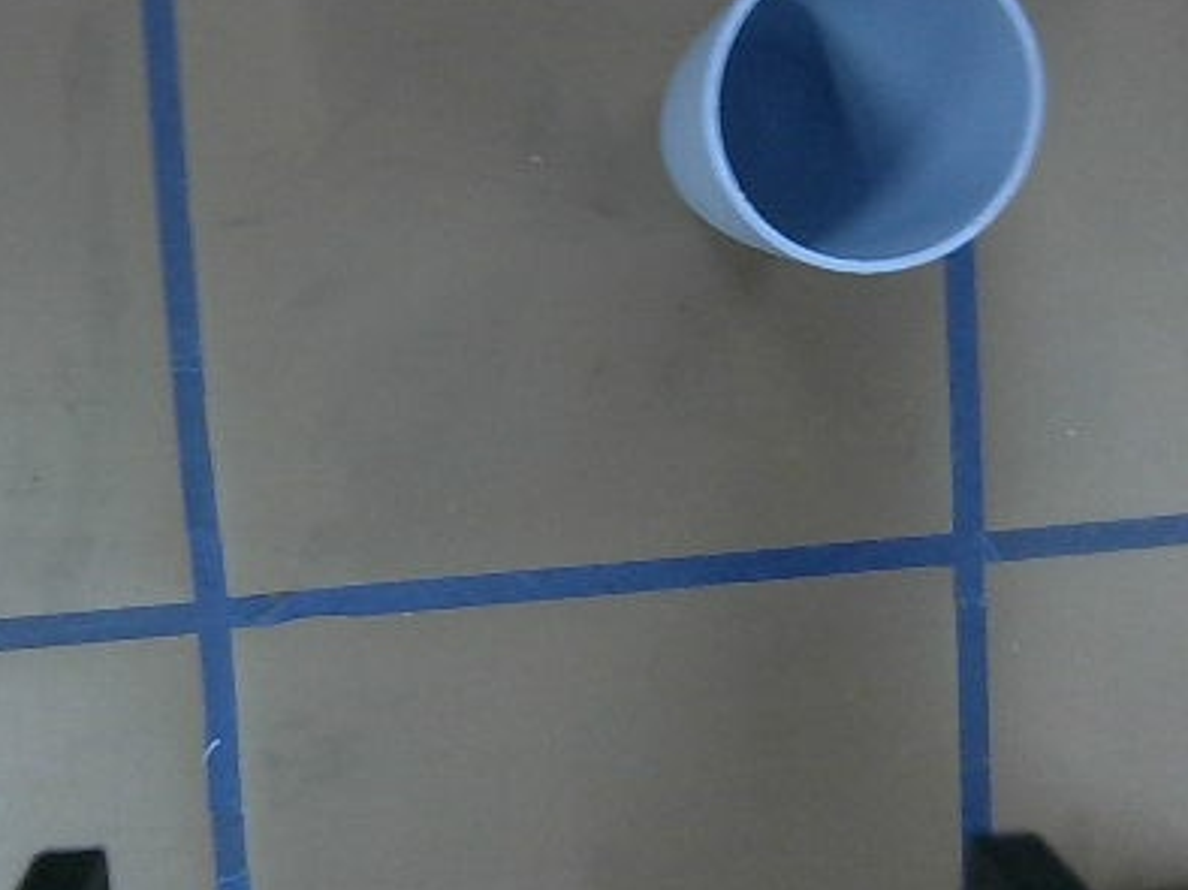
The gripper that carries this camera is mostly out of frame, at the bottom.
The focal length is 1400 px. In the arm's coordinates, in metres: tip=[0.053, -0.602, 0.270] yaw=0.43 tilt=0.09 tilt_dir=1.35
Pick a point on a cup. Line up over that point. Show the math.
Cup: pixel (851, 119)
Spot straight below the gripper: (427, 531)
Error right in the image ≈ 0.125 m
Error up in the image ≈ 0.121 m
Image right, in the arm's axes = (cos(yaw), sin(yaw)) = (cos(0.43), sin(0.43)) = (0.909, 0.417)
Image up, in the arm's axes = (-sin(yaw), cos(yaw)) = (-0.417, 0.909)
Move = error right * image right + error up * image up = 0.125 * (0.909, 0.417) + 0.121 * (-0.417, 0.909) = (0.063, 0.162) m
Goal = tip + move = (0.053, -0.602) + (0.063, 0.162) = (0.116, -0.440) m
Length of the move = sqrt(0.063^2 + 0.162^2) = 0.174 m
Lined up already (within 0.02 m)? 0.174 >= 0.02, so no
